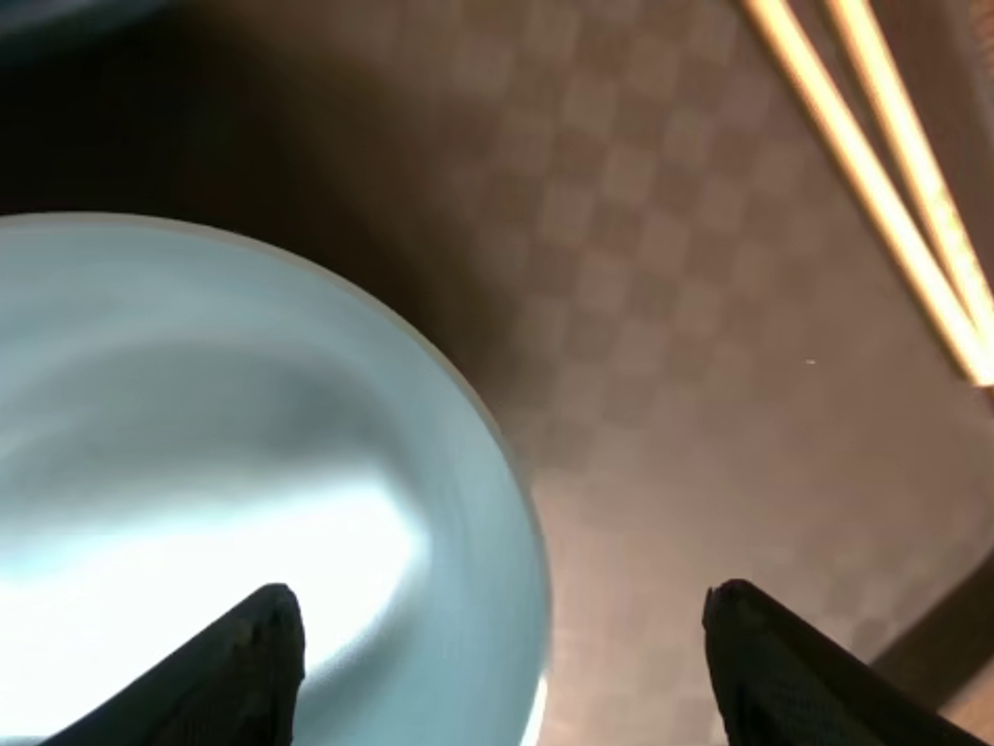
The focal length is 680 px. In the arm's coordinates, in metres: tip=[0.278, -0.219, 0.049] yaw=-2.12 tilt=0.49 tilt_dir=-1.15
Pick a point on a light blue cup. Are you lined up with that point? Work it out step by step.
Light blue cup: at (151, 427)
Spot straight below the gripper: (440, 535)
Offset right in the image ~ -0.053 m
Offset up in the image ~ 0.021 m
Image right, in the arm's axes = (cos(yaw), sin(yaw)) = (cos(-2.12), sin(-2.12)) = (-0.522, -0.853)
Image up, in the arm's axes = (-sin(yaw), cos(yaw)) = (0.853, -0.522)
Move = offset right * image right + offset up * image up = -0.053 * (-0.522, -0.853) + 0.021 * (0.853, -0.522) = (0.046, 0.034) m
Target = tip + move = (0.278, -0.219) + (0.046, 0.034) = (0.324, -0.185) m
Length of the move = sqrt(0.046**2 + 0.034**2) = 0.057 m
Lined up (within 0.02 m)? 0.057 >= 0.02, so no
